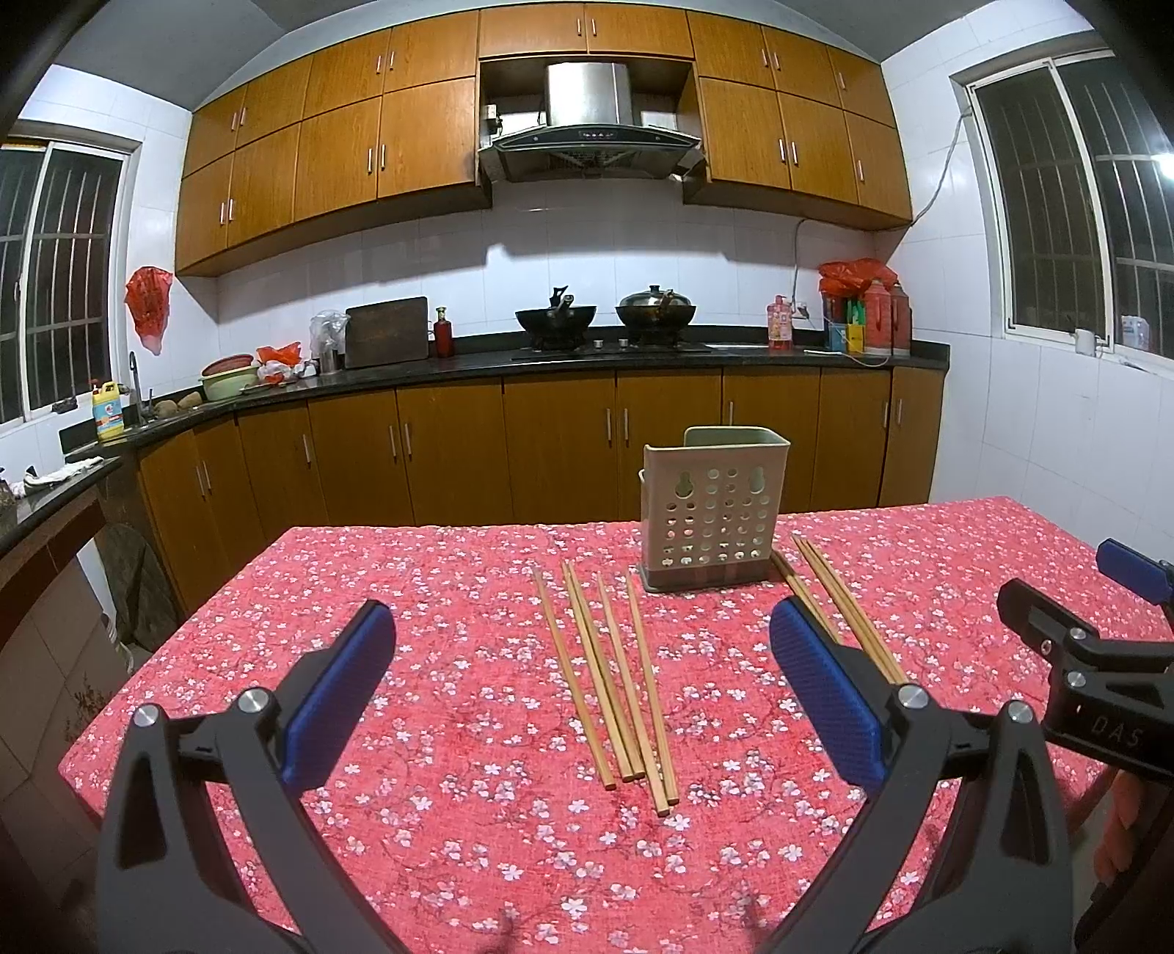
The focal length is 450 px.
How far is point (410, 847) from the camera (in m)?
0.170
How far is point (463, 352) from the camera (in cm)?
195.9
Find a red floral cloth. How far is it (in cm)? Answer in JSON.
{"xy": [467, 809], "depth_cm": 20.1}
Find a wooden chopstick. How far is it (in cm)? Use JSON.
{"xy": [560, 650], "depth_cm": 34.2}
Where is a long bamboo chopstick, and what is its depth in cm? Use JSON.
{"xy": [637, 624], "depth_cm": 36.9}
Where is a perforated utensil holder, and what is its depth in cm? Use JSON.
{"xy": [711, 494], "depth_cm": 39.0}
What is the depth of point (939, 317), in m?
1.517
